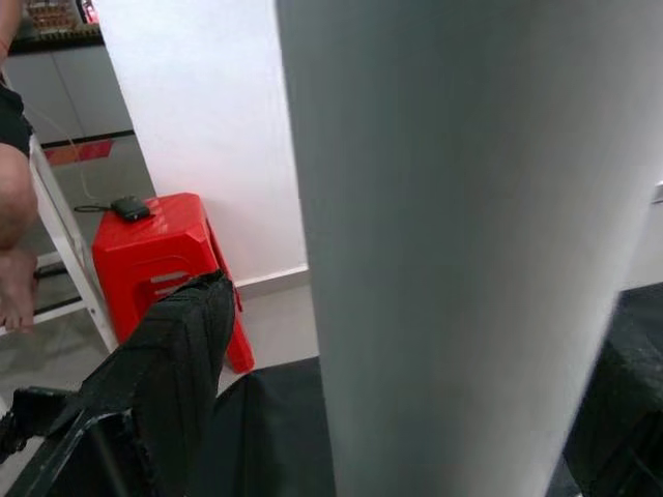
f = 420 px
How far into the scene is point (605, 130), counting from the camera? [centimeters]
3.2 cm
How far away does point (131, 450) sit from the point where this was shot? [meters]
0.061 m
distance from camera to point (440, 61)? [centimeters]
3.0 cm
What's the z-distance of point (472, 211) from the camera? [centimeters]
3.5 cm
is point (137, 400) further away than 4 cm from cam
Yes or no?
yes
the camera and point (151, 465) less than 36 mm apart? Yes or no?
no
